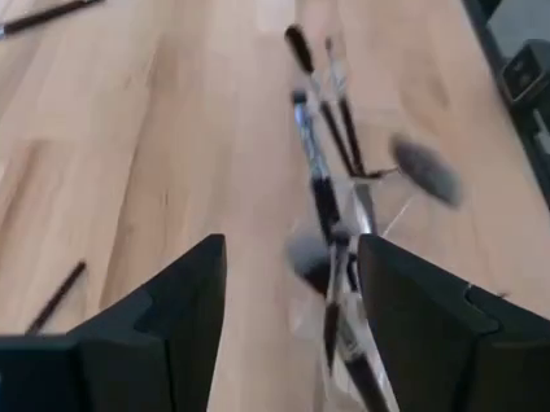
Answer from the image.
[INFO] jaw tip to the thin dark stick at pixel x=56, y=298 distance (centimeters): 21.7
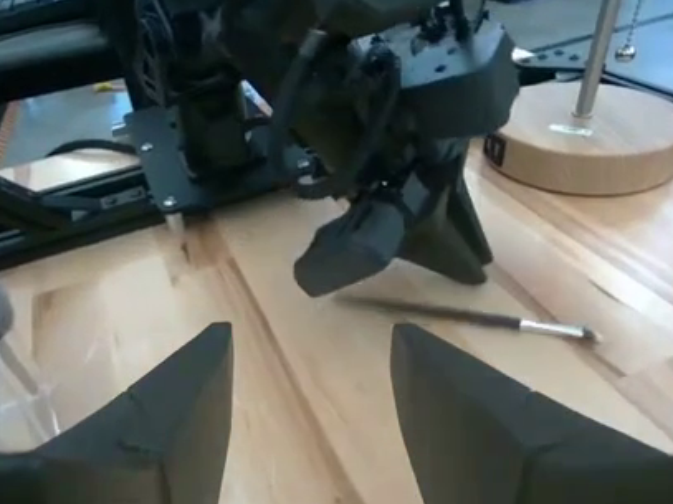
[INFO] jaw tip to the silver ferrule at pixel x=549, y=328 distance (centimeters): 23.1
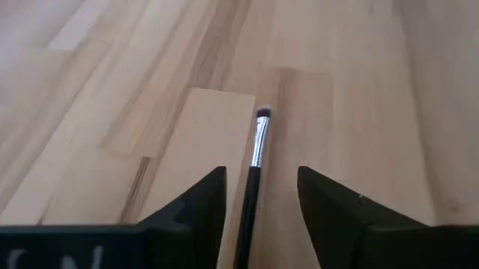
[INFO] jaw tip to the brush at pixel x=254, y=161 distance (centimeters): 1.9
